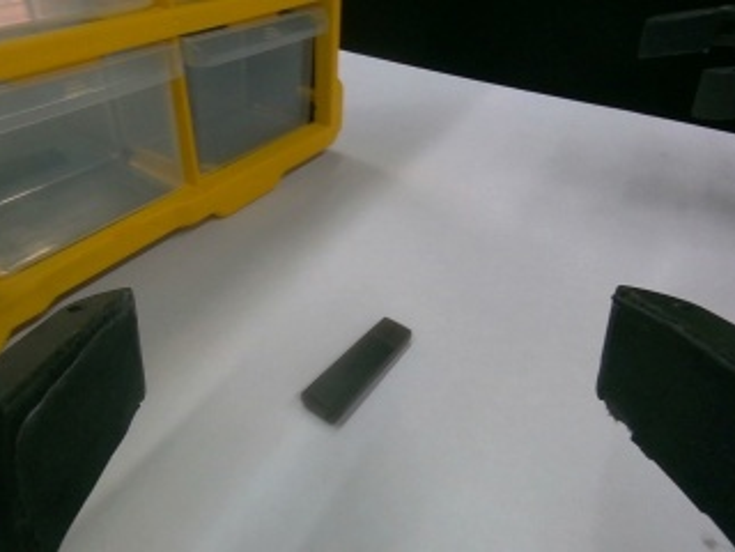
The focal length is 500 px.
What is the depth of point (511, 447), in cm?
19.7
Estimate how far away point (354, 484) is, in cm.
18.4
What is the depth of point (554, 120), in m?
0.451
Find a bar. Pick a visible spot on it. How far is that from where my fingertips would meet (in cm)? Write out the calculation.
Where the fingertips would meet: pixel (362, 309), depth: about 11.4 cm
Bar: pixel (357, 371), depth: about 21.4 cm
Forward = object depth - fingertip depth = 21.4 - 11.4 = 10.0 cm
Right of the fingertips: about 0.7 cm
Down from the fingertips: about 3.3 cm
Total distance = sqrt(forward^2 + right^2 + down^2) = sqrt(10.0^2 + 0.7^2 + 3.3^2) = 10.6 cm
